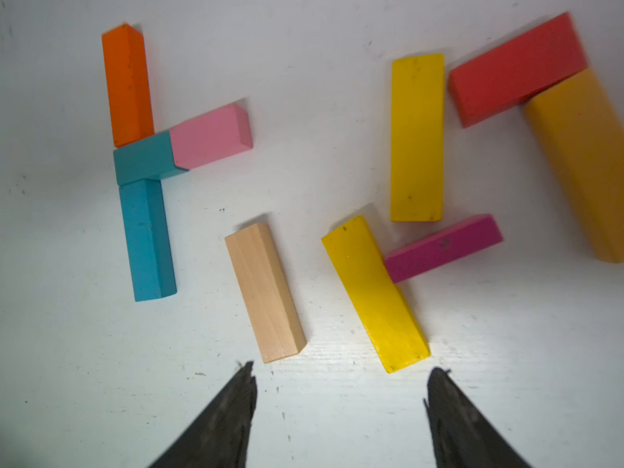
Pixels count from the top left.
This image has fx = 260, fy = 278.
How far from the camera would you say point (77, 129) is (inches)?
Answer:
It's about 10.2 inches away.
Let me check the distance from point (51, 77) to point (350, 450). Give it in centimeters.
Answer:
Roughly 39.9 centimeters in a straight line.
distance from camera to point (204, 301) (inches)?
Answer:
Estimated at 8.6 inches.
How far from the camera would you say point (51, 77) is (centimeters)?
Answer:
Somewhere near 26.8 centimeters.
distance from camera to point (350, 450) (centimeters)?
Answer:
18.3 centimeters or so.
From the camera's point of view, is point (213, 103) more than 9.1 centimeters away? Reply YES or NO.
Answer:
YES
